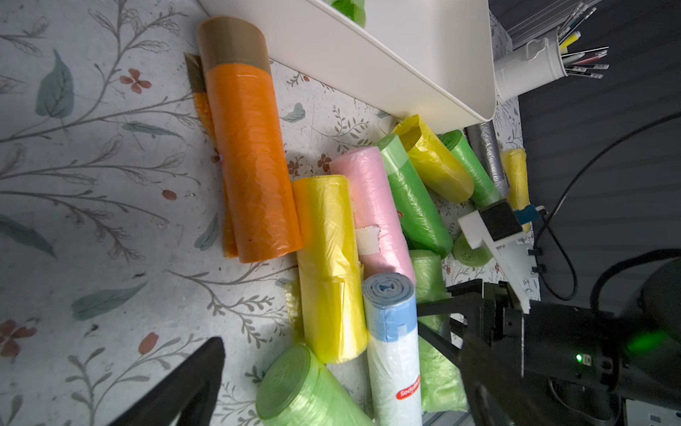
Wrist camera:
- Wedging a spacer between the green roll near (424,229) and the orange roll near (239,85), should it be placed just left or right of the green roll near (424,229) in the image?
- Left
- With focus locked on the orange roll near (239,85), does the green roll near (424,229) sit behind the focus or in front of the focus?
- Behind the focus
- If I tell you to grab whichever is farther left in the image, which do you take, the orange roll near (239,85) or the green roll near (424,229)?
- The orange roll
